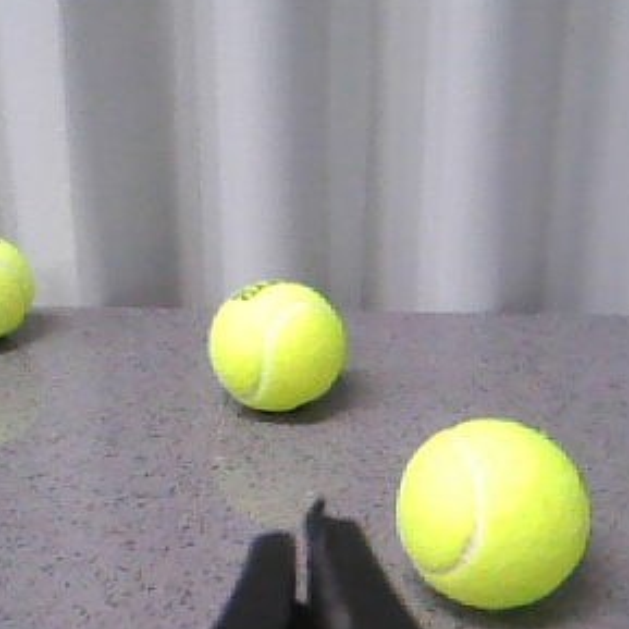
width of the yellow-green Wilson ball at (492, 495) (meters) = 0.066
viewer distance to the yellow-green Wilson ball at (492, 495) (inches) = 14.1
